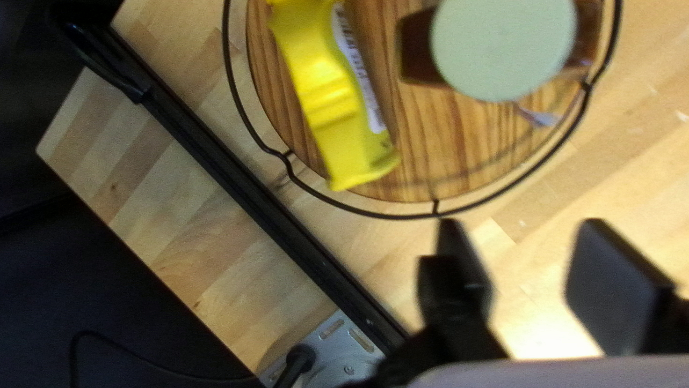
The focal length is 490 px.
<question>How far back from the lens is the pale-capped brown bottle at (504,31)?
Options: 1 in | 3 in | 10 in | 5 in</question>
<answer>5 in</answer>
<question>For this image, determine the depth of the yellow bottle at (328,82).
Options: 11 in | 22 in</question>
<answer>11 in</answer>
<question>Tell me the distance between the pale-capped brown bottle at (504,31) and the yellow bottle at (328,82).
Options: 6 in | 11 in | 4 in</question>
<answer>6 in</answer>
